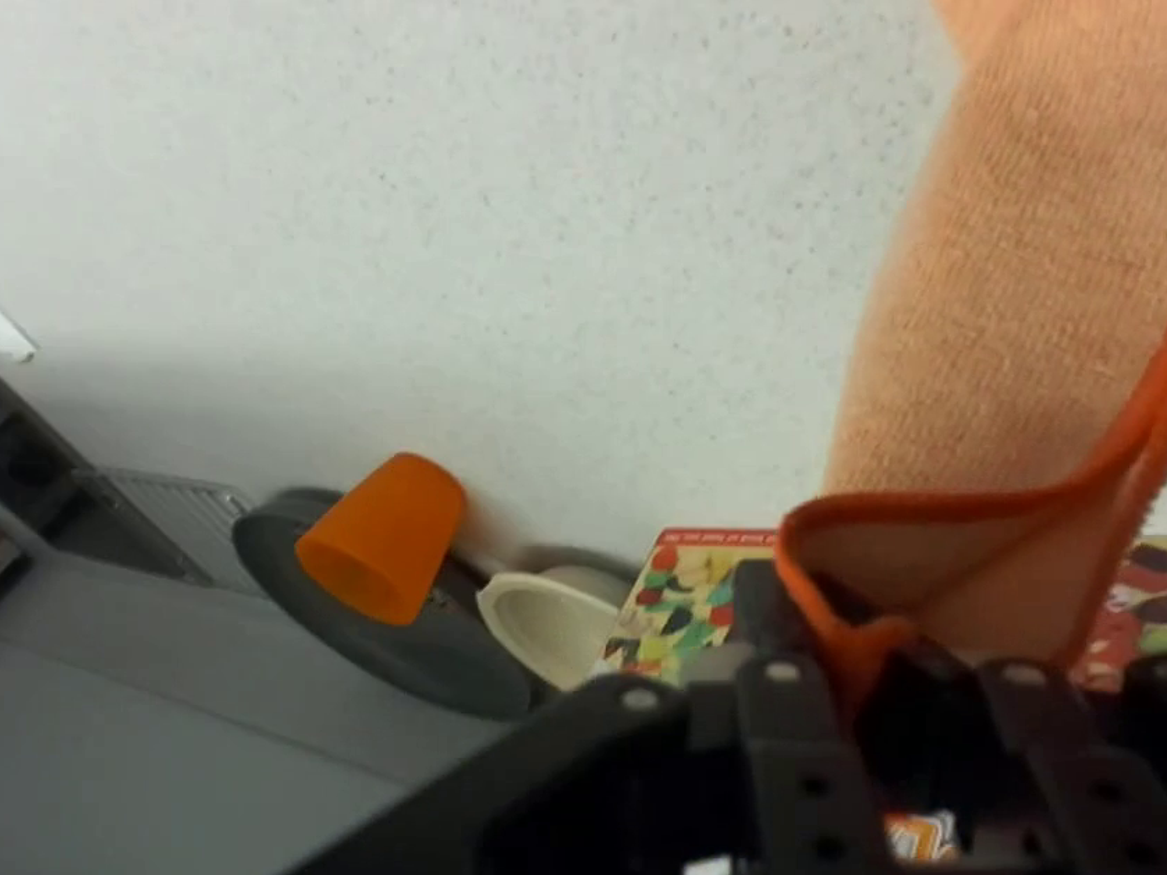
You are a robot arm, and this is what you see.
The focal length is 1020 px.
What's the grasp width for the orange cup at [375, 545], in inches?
It measures about 2.6 inches.
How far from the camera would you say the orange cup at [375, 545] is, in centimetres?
Somewhere near 54.9 centimetres.
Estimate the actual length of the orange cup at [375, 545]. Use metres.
That's around 0.098 metres.
